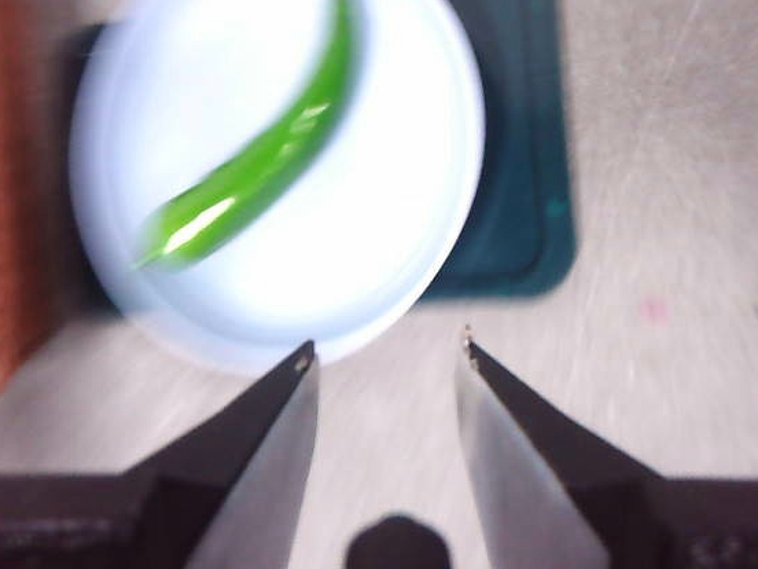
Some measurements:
Input: Given the gripper's current pointing direction, how far ahead of the fingertips is the dark tray at (522, 171)?
Output: around 14.4 cm
Input: need to line the fingers up with the green pepper at (260, 157), which way, left or right?
Output: left
Input: From the wrist cam's point of view, where is the dark tray at (522, 171) relative to the gripper's aim, horizontally and vertically?
Output: right 5.5 cm, then up 0.5 cm
Input: Say the depth of the green pepper at (260, 157).
Output: around 26.2 cm
Input: Estimate the vertical offset, in the gripper's own frame, from the end-effector axis to the green pepper at (260, 157).
Output: up 0.9 cm
Input: How far from the camera would you say the blue plate at (392, 184) is?
Output: around 27.1 cm
